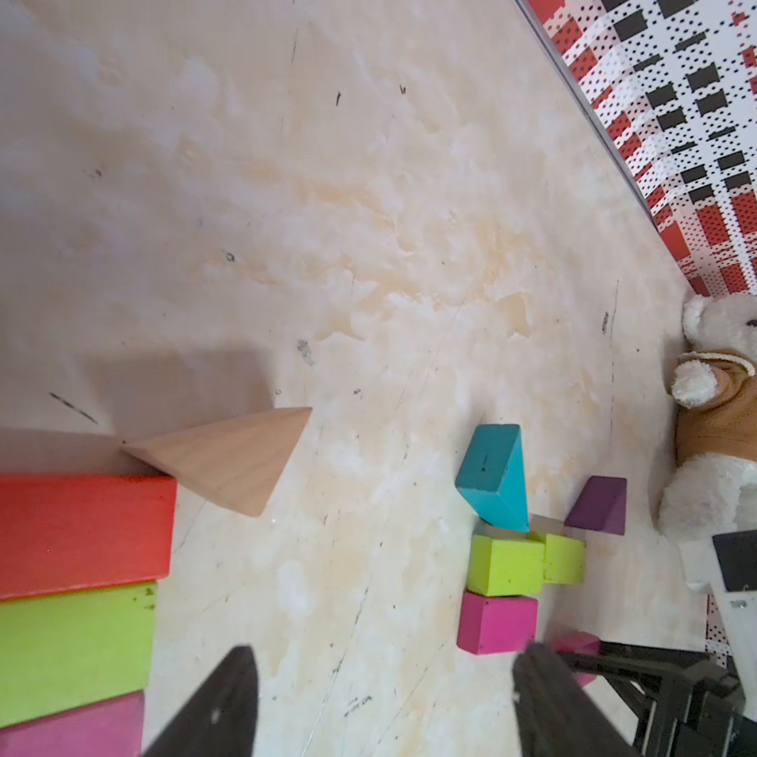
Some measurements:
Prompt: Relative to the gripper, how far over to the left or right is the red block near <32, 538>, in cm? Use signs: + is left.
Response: 9

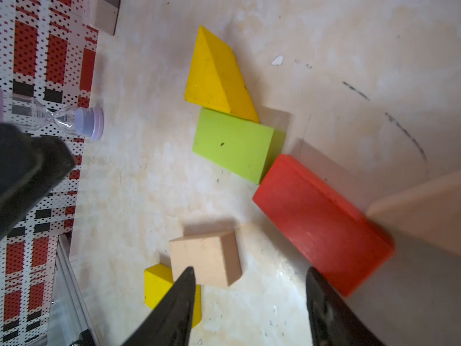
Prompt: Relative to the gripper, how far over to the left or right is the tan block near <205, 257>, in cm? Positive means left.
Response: 3

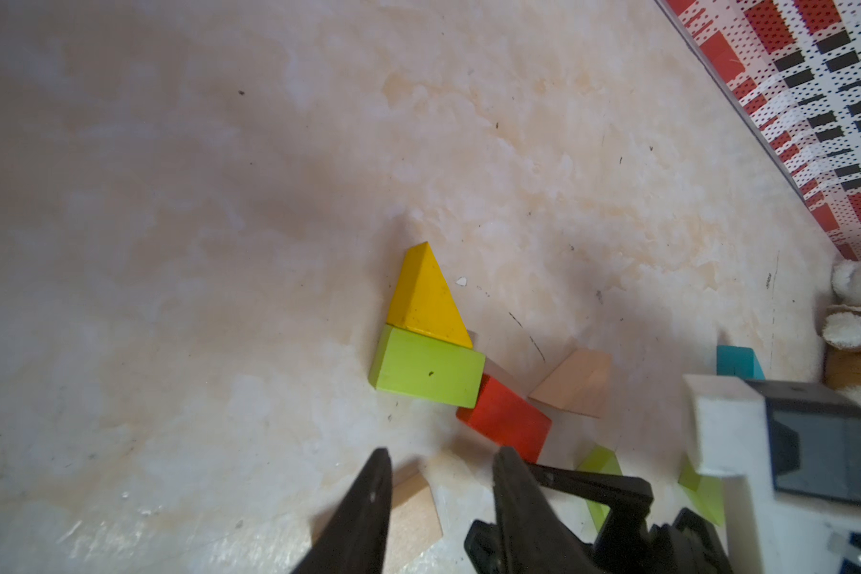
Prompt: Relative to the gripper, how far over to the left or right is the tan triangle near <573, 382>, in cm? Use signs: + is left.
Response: -9

